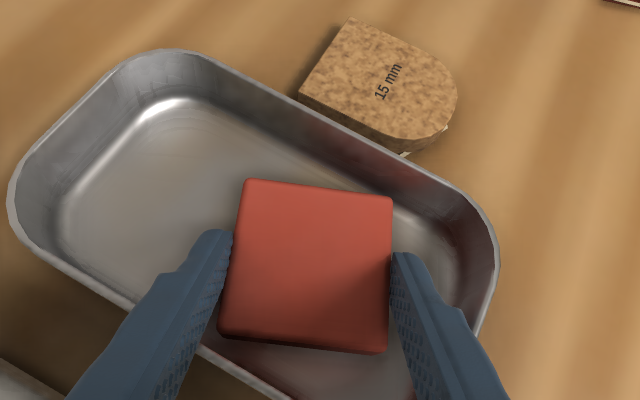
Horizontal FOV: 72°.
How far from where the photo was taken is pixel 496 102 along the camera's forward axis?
23.7 centimetres

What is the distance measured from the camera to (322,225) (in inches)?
6.53

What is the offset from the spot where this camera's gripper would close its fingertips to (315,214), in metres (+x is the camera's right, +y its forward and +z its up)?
(0.002, 0.001, 0.018)

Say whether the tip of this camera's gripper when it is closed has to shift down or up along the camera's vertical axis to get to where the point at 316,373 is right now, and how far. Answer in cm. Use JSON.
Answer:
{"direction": "down", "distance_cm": 4.3}

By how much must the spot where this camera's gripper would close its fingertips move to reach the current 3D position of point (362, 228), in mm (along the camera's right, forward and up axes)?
(20, 1, 12)

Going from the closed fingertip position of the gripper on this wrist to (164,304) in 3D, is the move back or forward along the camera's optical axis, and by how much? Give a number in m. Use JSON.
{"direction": "back", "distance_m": 0.057}

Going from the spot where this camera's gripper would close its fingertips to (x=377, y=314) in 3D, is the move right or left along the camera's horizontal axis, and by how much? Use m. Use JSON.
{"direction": "right", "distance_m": 0.024}

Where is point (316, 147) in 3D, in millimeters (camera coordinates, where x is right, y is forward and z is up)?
(-2, 196, 23)

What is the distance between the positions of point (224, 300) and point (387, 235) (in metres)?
0.064

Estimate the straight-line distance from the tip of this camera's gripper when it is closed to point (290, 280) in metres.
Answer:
0.014

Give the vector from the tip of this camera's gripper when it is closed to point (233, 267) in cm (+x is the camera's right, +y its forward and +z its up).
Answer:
(-2.7, -1.0, -0.1)

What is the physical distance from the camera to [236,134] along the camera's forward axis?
0.676ft

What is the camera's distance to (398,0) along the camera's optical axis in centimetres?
26.0

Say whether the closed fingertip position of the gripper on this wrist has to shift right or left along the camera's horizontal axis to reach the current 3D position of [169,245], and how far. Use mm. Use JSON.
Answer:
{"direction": "left", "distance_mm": 58}

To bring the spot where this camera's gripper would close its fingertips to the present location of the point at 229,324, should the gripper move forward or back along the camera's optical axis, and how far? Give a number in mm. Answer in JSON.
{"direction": "back", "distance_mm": 18}

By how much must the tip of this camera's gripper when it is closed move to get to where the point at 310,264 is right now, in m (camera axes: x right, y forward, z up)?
(0.000, -0.007, 0.000)

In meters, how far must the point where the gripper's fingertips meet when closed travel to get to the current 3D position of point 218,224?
0.046

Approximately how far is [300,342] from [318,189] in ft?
0.188

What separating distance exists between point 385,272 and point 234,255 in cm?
5.5

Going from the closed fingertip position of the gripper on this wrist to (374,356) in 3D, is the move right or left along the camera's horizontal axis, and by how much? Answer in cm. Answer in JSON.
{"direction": "right", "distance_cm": 2.5}
